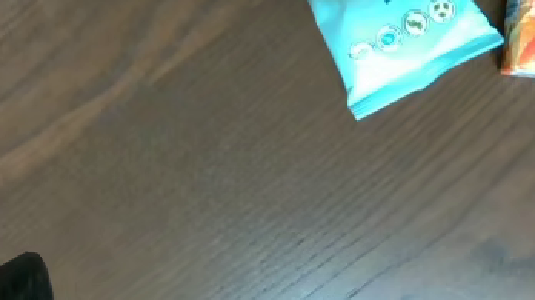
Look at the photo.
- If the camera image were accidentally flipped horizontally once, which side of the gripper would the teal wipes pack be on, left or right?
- Left
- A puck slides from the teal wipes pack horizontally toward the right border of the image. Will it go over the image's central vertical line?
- No
